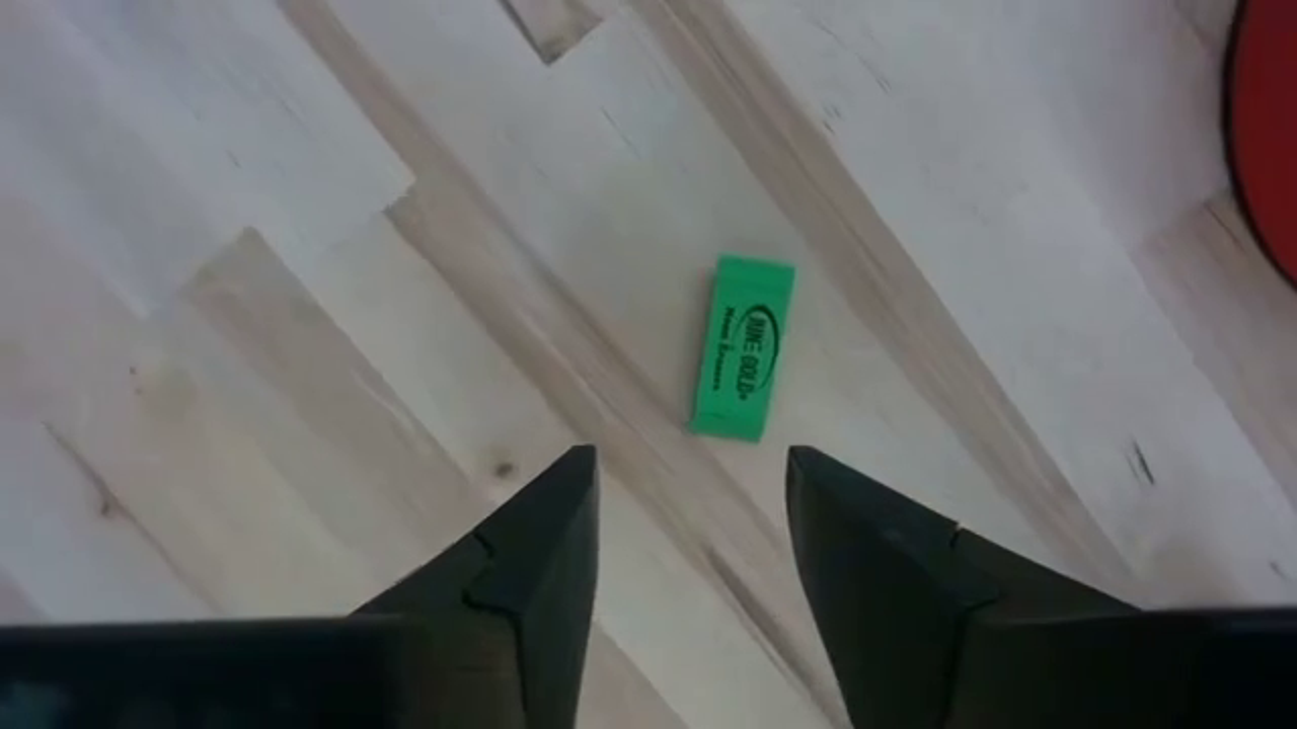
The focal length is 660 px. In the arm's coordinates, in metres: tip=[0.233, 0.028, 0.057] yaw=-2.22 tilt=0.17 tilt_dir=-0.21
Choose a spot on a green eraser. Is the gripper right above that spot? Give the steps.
Green eraser: pixel (740, 347)
Spot straight below the gripper: (706, 382)
Gap right in the image: about 0.008 m
Gap up in the image: about 0.010 m
Image right, in the arm's axes = (cos(yaw), sin(yaw)) = (cos(-2.22), sin(-2.22)) = (-0.605, -0.797)
Image up, in the arm's axes = (-sin(yaw), cos(yaw)) = (0.797, -0.605)
Move = gap right * image right + gap up * image up = 0.008 * (-0.605, -0.797) + 0.010 * (0.797, -0.605) = (0.003, -0.012) m
Target = tip + move = (0.233, 0.028) + (0.003, -0.012) = (0.236, 0.016) m
Length of the move = sqrt(0.003^2 + (-0.012)^2) = 0.012 m
Lined up (within 0.02 m)? 0.012 < 0.02, so yes
